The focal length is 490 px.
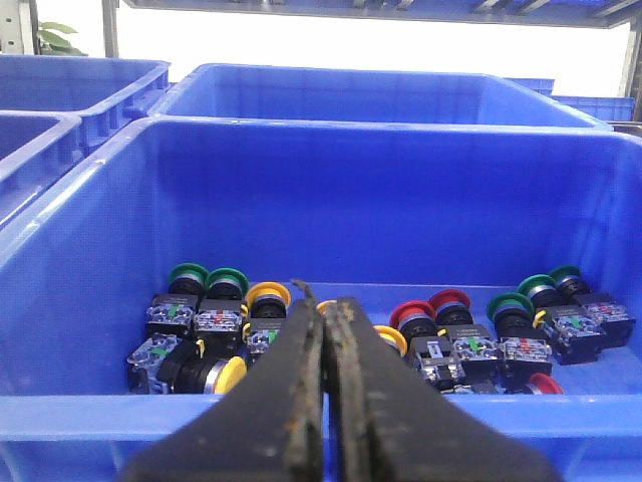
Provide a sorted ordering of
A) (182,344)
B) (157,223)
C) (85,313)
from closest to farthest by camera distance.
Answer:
(85,313), (182,344), (157,223)

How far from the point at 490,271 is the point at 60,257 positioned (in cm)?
37.5

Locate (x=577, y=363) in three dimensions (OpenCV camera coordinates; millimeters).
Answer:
(203, 113, 397)

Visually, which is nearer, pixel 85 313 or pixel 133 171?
pixel 85 313

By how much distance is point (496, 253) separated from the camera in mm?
472

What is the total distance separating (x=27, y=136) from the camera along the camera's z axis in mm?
403

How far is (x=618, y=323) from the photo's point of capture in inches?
15.91

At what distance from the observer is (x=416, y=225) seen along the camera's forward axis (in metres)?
0.455

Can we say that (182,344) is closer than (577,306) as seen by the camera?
Yes

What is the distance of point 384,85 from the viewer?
2.353 ft

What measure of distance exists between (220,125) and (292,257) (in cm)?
13.8

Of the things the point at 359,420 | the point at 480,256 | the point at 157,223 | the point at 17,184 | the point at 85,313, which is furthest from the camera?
the point at 480,256

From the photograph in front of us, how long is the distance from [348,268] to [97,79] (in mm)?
463

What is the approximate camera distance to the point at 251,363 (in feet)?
1.186

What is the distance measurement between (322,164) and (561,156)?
209mm

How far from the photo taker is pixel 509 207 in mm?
453

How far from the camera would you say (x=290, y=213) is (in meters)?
0.443

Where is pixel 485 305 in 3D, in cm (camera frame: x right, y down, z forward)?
(15.2, 7.9, 46.2)

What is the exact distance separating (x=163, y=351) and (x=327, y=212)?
182 millimetres

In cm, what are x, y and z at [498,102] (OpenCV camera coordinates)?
(23.9, -15.9, 67.5)

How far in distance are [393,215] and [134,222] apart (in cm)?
22.0

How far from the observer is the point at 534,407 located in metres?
0.159

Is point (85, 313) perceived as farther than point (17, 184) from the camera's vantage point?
No
